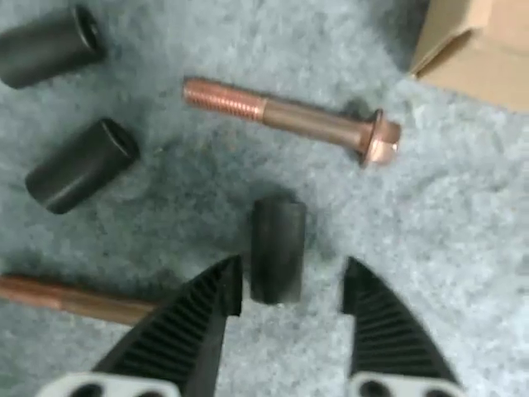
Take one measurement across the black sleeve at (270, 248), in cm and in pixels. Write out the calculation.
Real size ≈ 1.8 cm
Edges: (250, 248), (303, 250)
Size in the image = √((303 − 250)² + (250 − 248)²) = 53 px
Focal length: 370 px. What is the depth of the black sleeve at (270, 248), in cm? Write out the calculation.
Distance from the camera = focal length × real size / size in the image = 370 × 1.8 / 53 = 12.6 cm
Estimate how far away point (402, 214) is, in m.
0.13
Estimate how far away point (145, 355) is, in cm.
8.2
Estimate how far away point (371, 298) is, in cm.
10.2
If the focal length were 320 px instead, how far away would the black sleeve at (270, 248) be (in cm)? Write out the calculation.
Distance from the camera = focal length × real size / size in the image = 320 × 1.8 / 53 = 10.9 cm
